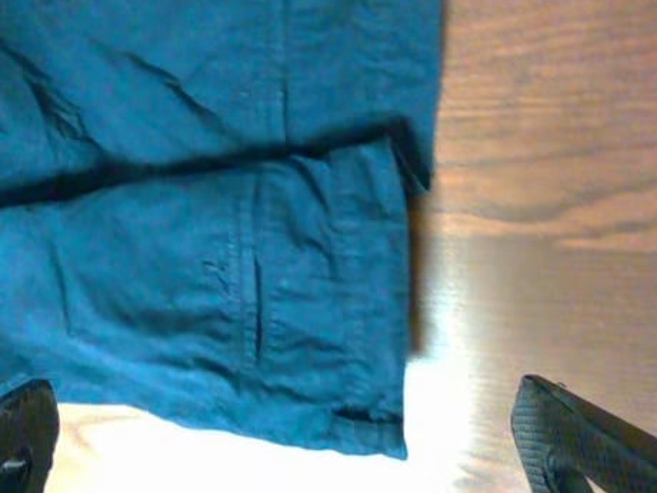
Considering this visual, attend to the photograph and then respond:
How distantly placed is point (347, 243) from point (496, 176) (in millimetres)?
103

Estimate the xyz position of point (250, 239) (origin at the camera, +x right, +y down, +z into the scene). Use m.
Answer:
(-0.051, -0.005, 0.300)

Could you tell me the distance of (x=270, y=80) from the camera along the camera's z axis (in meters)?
0.32

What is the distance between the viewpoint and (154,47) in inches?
12.84

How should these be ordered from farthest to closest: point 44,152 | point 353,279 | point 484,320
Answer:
point 44,152, point 484,320, point 353,279

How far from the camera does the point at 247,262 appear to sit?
30.2 cm

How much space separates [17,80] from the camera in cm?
33.9

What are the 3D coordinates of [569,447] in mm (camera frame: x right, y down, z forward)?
(39, 33, 80)

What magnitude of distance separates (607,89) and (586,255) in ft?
0.32

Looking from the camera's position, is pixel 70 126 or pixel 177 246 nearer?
pixel 177 246

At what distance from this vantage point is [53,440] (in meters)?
0.09

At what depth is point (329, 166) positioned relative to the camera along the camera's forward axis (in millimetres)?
294

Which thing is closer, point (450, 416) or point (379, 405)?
point (379, 405)

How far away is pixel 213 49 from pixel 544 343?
0.30 metres

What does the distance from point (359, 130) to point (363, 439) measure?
200mm

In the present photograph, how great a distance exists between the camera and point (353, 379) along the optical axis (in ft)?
0.98

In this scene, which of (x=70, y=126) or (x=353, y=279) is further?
(x=70, y=126)

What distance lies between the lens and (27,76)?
1.119ft

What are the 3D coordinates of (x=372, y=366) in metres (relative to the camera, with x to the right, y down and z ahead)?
(0.027, 0.076, 0.298)

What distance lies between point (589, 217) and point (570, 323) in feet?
0.23

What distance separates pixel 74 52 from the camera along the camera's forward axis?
337mm

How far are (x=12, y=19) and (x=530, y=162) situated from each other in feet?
1.29

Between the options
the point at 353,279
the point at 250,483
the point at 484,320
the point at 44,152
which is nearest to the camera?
the point at 353,279
